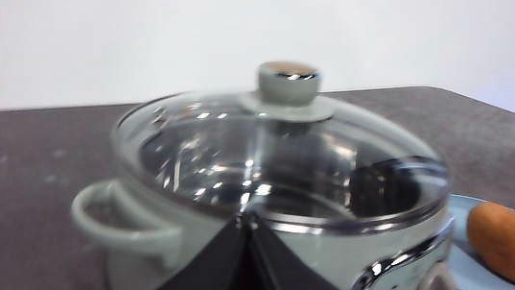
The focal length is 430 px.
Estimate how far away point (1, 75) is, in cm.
70.5
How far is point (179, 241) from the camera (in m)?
0.245
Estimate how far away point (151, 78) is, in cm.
82.8
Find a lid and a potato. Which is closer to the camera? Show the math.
Lid: pixel (346, 171), depth ~ 35.5 cm
Potato: pixel (508, 238), depth ~ 40.8 cm
Compare the depths: 35.5 < 40.8
Answer: lid
